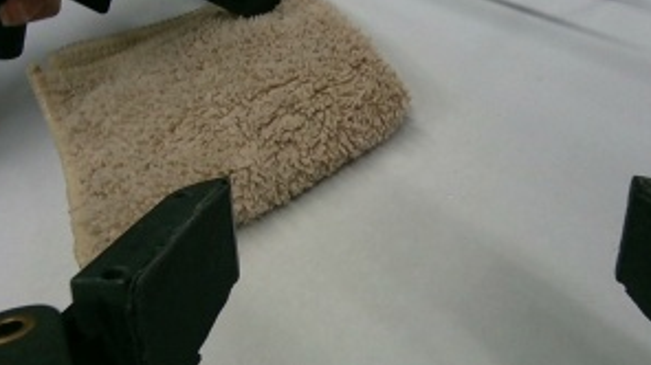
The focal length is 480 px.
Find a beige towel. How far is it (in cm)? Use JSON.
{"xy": [212, 95], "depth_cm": 19.4}
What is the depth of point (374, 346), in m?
0.140
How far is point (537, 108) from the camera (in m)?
0.174
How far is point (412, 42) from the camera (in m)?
0.209
